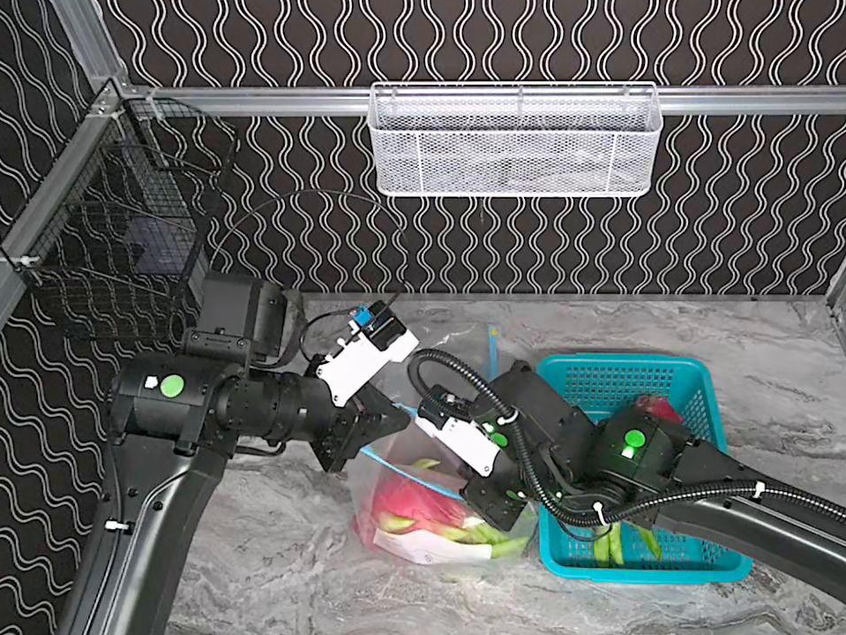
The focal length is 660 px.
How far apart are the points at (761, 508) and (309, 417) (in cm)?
36.3
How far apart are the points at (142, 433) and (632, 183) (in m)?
0.720
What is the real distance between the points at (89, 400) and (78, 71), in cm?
44.4
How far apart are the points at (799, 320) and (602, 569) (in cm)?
62.0
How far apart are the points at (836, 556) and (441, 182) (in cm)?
67.9
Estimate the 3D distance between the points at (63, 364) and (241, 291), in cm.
49.9
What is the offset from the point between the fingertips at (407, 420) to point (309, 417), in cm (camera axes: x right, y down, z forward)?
-6.9, -1.2, -10.6
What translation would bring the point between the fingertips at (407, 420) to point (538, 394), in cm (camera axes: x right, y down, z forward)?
12.3, -3.2, -14.0
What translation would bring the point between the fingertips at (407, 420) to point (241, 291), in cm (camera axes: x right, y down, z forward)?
-10.6, -11.2, -16.2
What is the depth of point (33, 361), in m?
0.792
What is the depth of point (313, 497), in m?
0.972
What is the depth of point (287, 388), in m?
0.549
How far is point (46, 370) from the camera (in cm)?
80.7
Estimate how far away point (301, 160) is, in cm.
105.4
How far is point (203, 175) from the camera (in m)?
1.078
